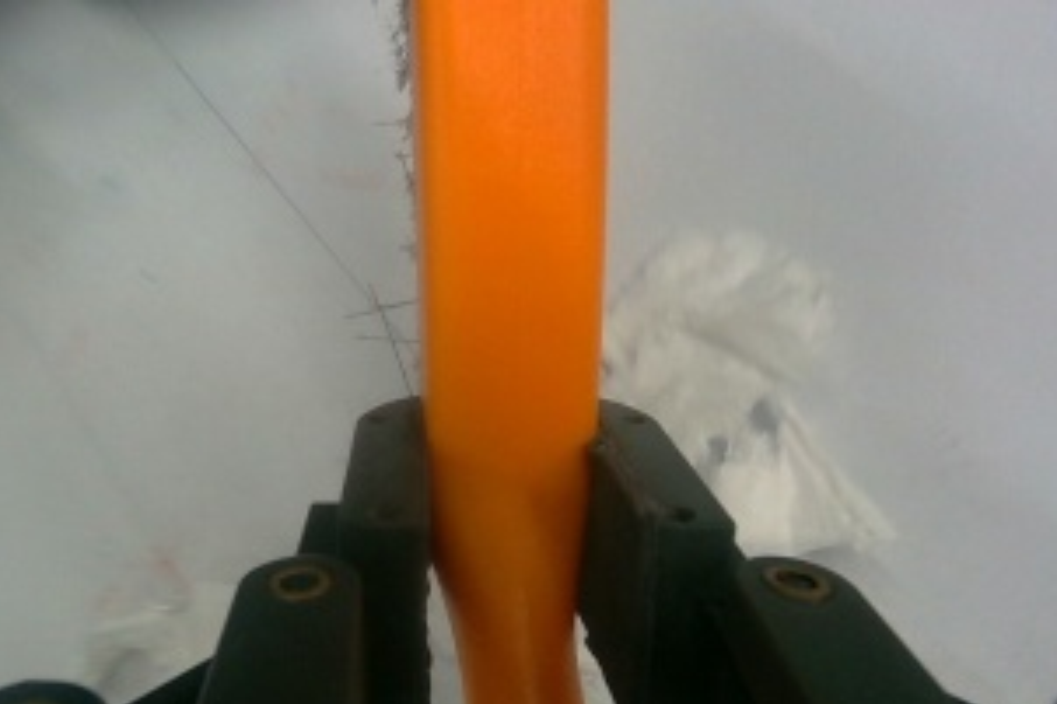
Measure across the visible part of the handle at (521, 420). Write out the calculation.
Actual size ~ 2.1 cm
Edges: (425, 420), (596, 420)
Size in pixels = 596 - 425 = 171 px
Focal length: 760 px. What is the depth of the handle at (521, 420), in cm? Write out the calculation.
Distance = focal length * actual size / size in pixels = 760 * 2.1 / 171 = 9.3 cm
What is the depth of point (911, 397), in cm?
18.5
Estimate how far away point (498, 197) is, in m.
0.08
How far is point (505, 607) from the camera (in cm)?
9.3
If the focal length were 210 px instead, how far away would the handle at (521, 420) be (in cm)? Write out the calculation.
Distance = focal length * actual size / size in pixels = 210 * 2.1 / 171 = 2.6 cm
